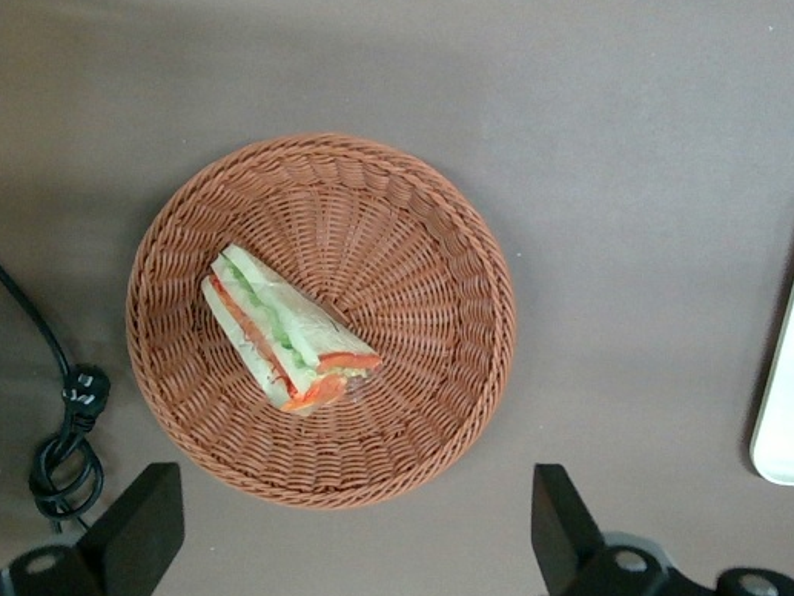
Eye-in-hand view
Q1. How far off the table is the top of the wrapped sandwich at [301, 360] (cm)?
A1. It reaches 12.8cm.

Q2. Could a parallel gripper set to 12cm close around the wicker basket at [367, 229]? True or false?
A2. false

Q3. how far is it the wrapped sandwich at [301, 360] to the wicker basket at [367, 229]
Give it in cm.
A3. I get 13.1cm.

